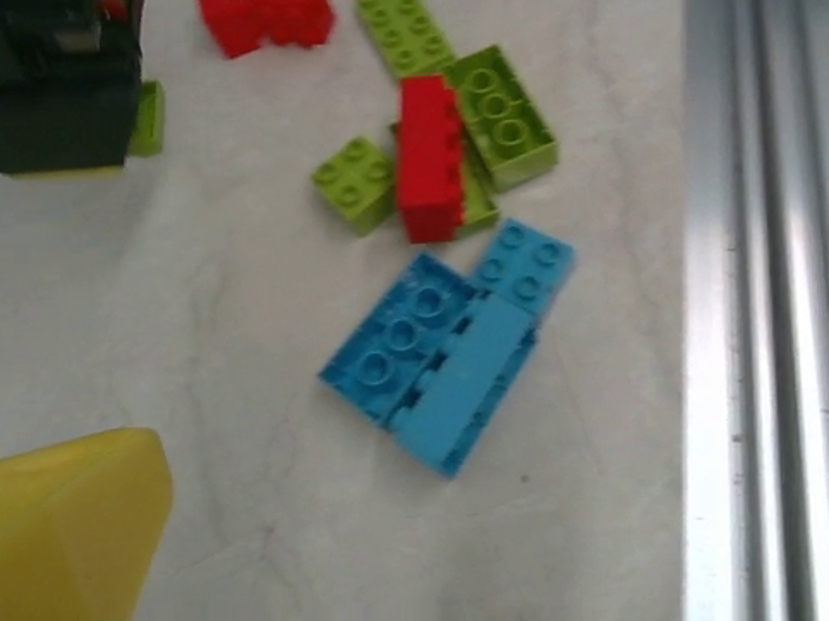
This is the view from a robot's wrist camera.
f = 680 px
The approach-axis offset between the TCP and the long blue brick located at (x=526, y=265) is 163 mm.
In this image, the red lego located at (x=429, y=132) sits on the gripper's left.
The remaining forward travel before the fingers are even with the red lego located at (x=429, y=132) is 188 mm.
